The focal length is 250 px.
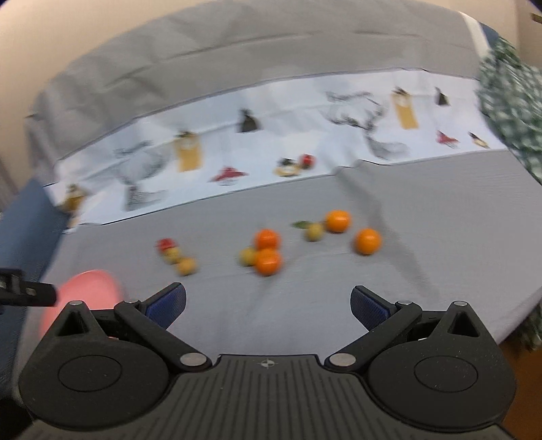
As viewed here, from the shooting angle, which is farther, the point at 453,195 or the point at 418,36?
the point at 418,36

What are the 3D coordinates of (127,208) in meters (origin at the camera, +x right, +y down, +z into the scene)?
(-0.350, -0.047, 0.555)

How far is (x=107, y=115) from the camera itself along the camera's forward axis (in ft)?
1.744

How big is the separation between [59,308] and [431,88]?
109.1cm

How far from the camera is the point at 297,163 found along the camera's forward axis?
22.06 inches

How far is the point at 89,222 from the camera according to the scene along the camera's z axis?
535mm

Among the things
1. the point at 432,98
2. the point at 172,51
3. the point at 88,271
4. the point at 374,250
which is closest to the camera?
the point at 374,250

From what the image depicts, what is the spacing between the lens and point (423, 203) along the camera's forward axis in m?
0.407

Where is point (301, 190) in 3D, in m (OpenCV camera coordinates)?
(0.063, -0.073, 0.492)

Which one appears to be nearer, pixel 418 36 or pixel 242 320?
pixel 242 320

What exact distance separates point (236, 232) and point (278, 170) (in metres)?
0.196

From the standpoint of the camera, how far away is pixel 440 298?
0.274m

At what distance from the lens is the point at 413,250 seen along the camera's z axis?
1.111 ft

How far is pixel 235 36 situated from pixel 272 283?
0.596 meters

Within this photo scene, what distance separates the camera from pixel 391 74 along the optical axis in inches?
22.55

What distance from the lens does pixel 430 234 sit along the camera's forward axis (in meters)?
0.355

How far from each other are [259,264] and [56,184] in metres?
0.620

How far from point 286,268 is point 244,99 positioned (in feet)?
1.503

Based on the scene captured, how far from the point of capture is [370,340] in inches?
2.56

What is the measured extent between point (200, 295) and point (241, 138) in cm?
42.3

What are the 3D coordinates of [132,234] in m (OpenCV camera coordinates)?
(-0.291, 0.015, 0.486)

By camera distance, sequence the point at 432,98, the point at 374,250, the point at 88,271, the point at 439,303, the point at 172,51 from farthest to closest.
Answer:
the point at 432,98, the point at 172,51, the point at 88,271, the point at 374,250, the point at 439,303

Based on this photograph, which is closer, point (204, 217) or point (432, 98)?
point (204, 217)
